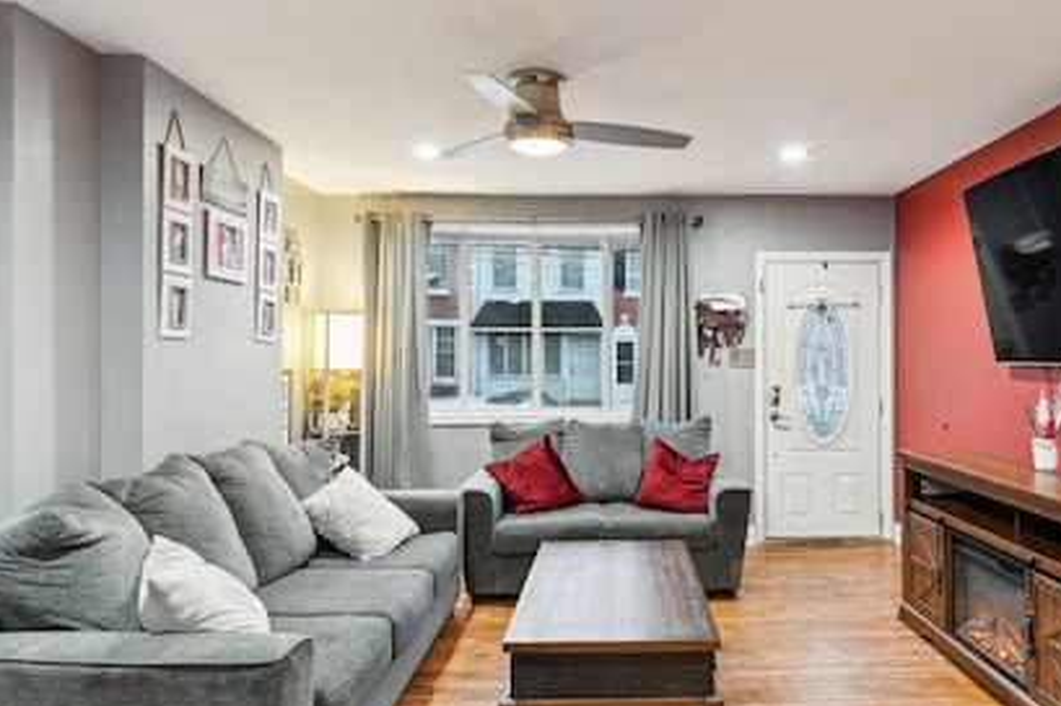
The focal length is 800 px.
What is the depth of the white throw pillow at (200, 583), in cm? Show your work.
Edge pixels: (137, 610), (267, 611)
Physical size ≈ 37.9 cm
Size in the image = √((267 − 137)² + (611 − 610)²) = 130 px
Depth = focal length × physical size ÷ size in the image = 800 × 37.9 ÷ 130 = 233.2 cm
